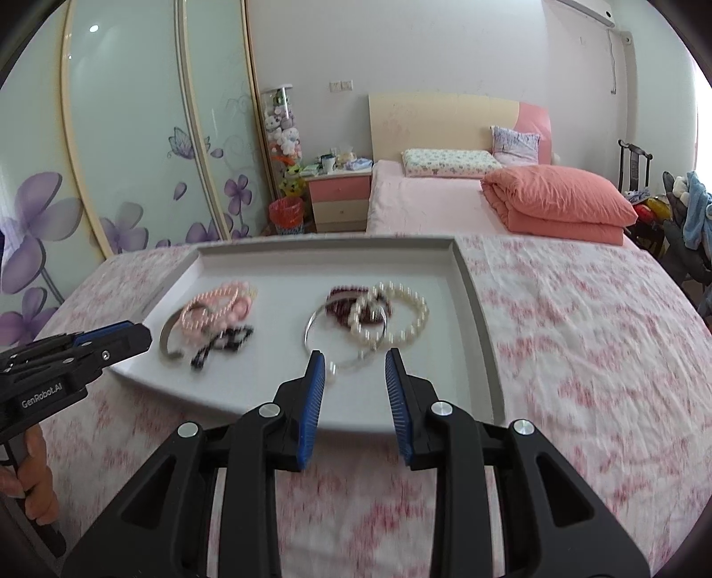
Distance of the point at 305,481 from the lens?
13.2 cm

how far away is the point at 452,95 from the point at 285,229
161.2 cm

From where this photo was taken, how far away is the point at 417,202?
124.8 cm

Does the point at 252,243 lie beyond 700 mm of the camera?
no

